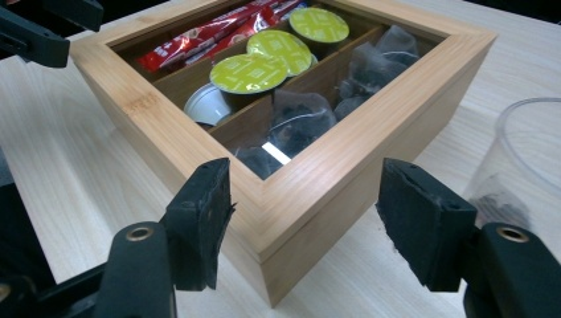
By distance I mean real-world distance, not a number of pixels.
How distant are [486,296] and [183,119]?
146 mm

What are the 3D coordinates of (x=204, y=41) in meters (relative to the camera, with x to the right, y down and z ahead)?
(-0.064, -0.098, 0.241)

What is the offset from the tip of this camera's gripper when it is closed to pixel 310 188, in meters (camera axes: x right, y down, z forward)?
(0.004, 0.007, 0.013)

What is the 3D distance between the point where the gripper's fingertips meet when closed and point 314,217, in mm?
29

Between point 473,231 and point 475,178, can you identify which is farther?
point 475,178

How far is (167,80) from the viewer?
205 mm

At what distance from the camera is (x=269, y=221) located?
4.56 inches

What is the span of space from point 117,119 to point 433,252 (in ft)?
0.792

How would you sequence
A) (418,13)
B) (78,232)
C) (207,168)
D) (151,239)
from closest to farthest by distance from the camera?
(151,239), (207,168), (78,232), (418,13)

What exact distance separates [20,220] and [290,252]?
0.956 ft

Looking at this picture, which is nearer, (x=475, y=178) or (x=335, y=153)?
(x=335, y=153)

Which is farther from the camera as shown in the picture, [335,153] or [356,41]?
[356,41]

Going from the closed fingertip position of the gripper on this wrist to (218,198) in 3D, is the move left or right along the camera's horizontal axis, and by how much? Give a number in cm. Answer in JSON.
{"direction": "left", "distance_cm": 2.6}

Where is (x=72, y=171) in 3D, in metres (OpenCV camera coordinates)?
(-0.183, 0.011, 0.251)

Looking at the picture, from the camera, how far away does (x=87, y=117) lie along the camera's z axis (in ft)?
0.974

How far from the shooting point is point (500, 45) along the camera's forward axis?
1.176ft

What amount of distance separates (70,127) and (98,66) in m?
0.128

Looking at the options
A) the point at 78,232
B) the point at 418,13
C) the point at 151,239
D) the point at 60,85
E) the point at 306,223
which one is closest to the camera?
the point at 151,239

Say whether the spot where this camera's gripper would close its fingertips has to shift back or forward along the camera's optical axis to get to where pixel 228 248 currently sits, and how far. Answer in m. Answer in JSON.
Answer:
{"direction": "forward", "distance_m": 0.049}

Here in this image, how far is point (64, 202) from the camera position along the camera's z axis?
230 mm

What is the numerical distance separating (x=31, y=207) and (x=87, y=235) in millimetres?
62

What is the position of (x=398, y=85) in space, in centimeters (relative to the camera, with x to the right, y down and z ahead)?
(7.1, -4.3, 17.0)

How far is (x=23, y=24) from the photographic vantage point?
177 mm

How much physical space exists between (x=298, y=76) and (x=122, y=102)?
11.3 centimetres

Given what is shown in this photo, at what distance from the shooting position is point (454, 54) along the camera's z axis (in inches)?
7.49

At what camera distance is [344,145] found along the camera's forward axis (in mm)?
141

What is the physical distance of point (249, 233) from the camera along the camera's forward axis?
4.44 inches
